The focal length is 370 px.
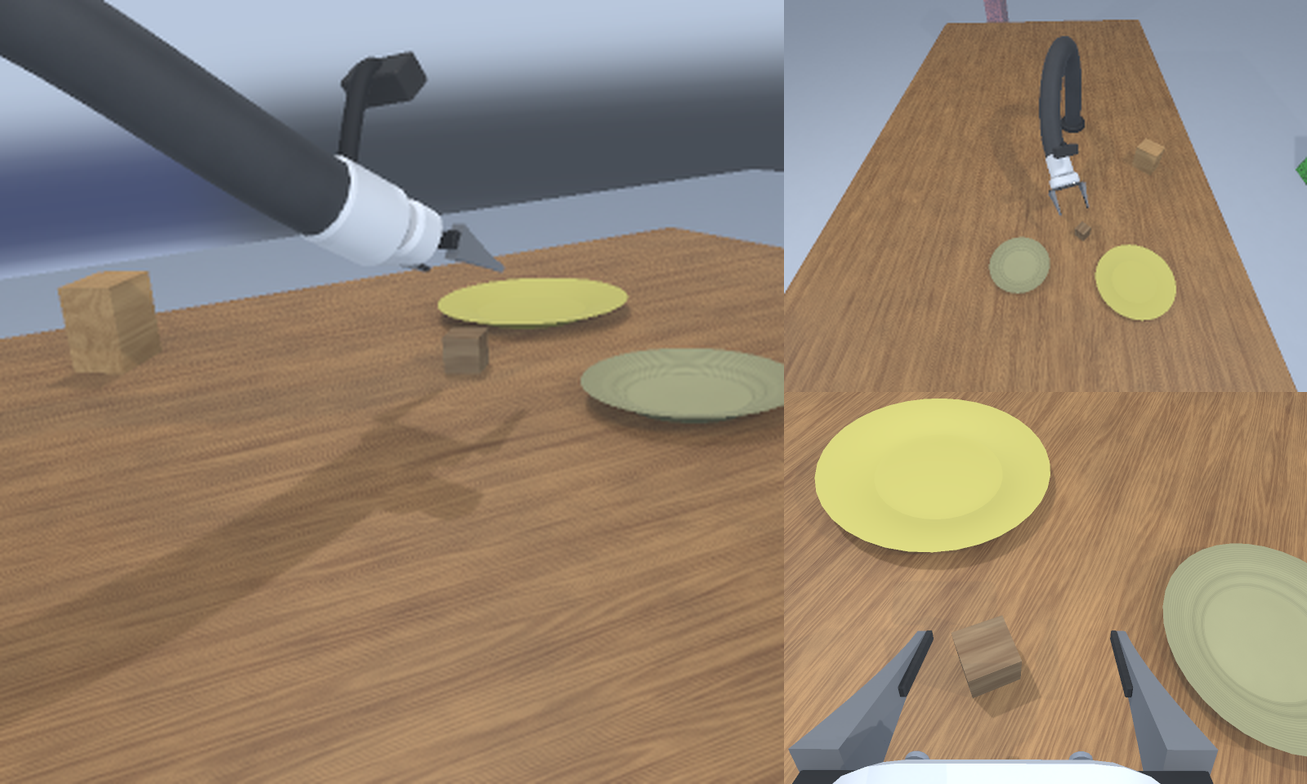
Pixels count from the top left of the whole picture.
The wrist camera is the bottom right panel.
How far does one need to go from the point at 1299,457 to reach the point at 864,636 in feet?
1.41

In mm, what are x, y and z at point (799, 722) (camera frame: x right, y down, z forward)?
(-135, 74, 201)

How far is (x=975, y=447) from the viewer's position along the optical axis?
0.33 meters

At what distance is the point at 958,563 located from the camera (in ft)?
0.87

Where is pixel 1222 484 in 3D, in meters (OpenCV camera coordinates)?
(0.164, -0.096, 0.339)

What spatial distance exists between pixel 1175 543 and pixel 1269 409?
25.4cm

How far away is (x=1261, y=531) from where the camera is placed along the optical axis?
0.31 m

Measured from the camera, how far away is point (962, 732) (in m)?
0.20

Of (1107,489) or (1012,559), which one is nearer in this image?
(1012,559)

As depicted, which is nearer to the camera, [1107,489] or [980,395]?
[1107,489]

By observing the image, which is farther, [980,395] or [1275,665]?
[980,395]

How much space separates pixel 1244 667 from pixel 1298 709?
0.119ft

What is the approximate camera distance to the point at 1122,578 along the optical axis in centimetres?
27.2

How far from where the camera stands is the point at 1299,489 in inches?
13.55

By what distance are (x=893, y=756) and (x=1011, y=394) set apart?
0.35 m

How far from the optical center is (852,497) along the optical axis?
0.911ft

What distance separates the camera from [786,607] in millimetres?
236
